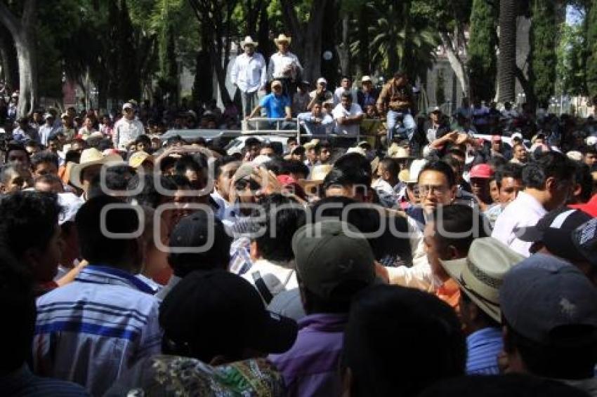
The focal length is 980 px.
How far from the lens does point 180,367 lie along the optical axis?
2.52 m

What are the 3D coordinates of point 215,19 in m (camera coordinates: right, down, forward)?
(-3.12, -6.70, 36.59)

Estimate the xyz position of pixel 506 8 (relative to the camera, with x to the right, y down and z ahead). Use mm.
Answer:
(6384, -5846, 29922)

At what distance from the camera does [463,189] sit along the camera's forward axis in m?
9.16

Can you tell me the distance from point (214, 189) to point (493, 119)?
17.9 meters

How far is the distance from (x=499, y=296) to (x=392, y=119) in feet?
42.0

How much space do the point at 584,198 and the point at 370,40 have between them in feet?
185

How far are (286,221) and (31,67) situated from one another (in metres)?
23.0

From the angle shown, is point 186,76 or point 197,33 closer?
point 197,33

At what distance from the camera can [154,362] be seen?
2.55 m

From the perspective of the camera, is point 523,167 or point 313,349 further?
point 523,167

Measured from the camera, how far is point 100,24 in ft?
155

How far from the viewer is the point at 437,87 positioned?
76500 mm

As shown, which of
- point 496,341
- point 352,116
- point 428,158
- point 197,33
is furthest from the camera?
point 197,33

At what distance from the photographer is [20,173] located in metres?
7.59

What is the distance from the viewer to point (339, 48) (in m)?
51.5

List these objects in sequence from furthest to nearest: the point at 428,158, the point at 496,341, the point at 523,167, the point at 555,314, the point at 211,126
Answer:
the point at 211,126 > the point at 428,158 > the point at 523,167 > the point at 496,341 > the point at 555,314

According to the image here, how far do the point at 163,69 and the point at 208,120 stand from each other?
30.8 metres

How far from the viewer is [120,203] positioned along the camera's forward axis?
14.0ft

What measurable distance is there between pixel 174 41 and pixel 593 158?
46.6 m

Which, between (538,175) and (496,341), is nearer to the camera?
(496,341)

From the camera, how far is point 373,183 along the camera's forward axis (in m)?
9.52

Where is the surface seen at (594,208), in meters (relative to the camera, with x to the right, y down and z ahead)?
(1.86, 0.06, 6.14)
